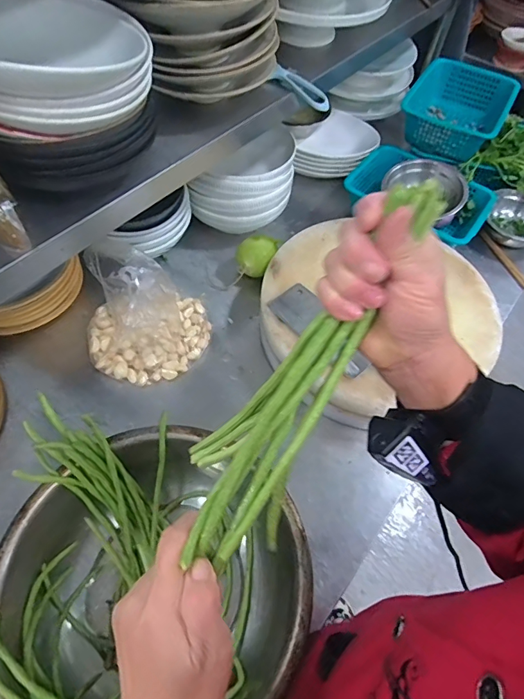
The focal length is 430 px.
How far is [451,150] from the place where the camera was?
3.258 feet

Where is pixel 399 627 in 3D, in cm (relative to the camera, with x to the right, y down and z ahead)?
(9.6, 19.5, 30.9)

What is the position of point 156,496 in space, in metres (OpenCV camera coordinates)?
(-0.143, 0.198, 0.595)

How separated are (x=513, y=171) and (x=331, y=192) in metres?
0.418

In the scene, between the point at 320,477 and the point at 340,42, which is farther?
the point at 340,42

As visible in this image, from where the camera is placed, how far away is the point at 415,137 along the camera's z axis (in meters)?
1.017

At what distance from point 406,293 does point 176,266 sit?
721 millimetres

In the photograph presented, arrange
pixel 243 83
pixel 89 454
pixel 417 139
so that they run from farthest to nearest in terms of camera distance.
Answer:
1. pixel 417 139
2. pixel 243 83
3. pixel 89 454

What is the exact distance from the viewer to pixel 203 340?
2.595ft

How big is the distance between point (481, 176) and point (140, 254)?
33.60 inches

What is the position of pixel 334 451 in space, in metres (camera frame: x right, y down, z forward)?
(0.120, 0.168, 0.717)

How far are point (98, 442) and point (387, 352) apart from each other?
405 mm

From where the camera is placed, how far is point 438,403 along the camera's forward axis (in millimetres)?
314

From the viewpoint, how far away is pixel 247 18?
23.30 inches

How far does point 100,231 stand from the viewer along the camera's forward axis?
2.987 feet

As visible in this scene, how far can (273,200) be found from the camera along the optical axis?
34.88 inches

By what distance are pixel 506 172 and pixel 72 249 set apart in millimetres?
987

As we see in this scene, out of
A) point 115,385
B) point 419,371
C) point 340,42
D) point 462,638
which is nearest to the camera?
point 462,638

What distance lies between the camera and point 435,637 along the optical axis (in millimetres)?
256

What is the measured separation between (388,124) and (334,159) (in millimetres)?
353

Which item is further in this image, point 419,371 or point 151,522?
point 151,522

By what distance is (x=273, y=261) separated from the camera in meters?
0.822
